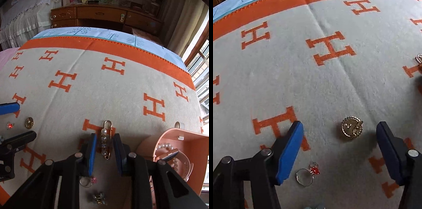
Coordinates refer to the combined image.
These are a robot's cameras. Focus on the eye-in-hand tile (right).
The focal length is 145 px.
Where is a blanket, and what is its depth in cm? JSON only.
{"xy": [315, 73], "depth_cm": 15.0}
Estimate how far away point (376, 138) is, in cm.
11.9
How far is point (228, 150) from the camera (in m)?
0.108
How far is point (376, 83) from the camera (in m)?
0.147
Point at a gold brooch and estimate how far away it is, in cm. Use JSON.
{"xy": [352, 129], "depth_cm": 12.2}
